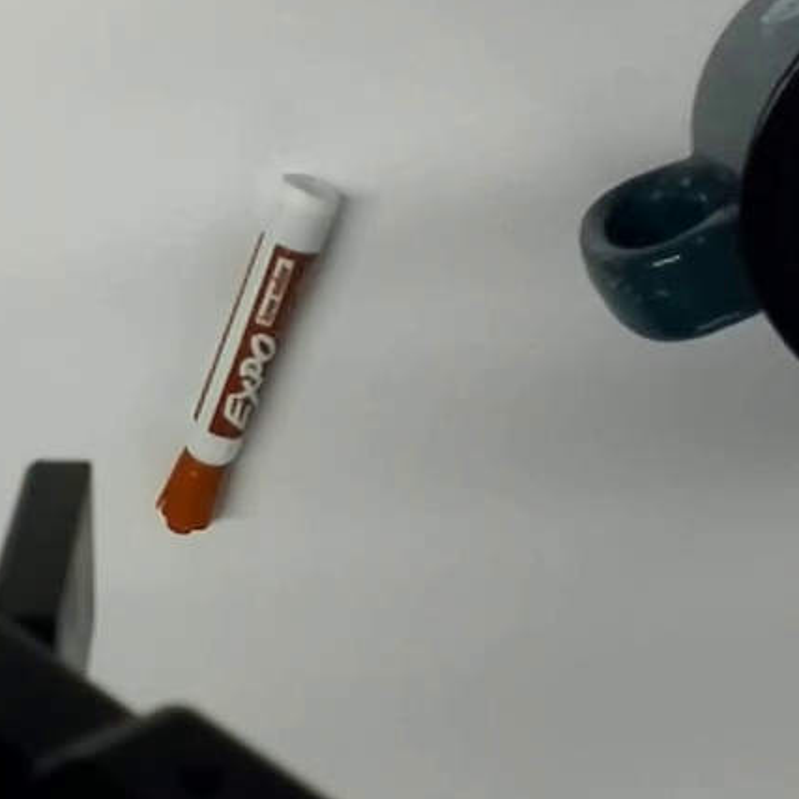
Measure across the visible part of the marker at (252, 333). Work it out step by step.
True size ~ 12.0 cm
Endpoints: (172, 530), (316, 181)
Apparent size = sqrt((316 - 172)**2 + (530 - 181)**2) = 378 px
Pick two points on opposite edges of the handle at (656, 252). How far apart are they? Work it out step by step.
True size ~ 3.7 cm
Endpoints: (586, 264), (737, 240)
Apparent size = sqrt((737 - 586)**2 + (264 - 240)**2) = 153 px
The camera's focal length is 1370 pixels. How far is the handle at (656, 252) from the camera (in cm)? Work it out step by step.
Distance = focal length * true size / apparent size = 1370 * 3.7 / 153 = 33.1 cm
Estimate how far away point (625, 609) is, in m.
0.44
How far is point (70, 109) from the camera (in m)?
0.41
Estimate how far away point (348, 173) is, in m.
0.40
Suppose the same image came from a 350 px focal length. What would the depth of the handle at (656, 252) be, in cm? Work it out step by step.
Distance = focal length * true size / apparent size = 350 * 3.7 / 153 = 8.5 cm
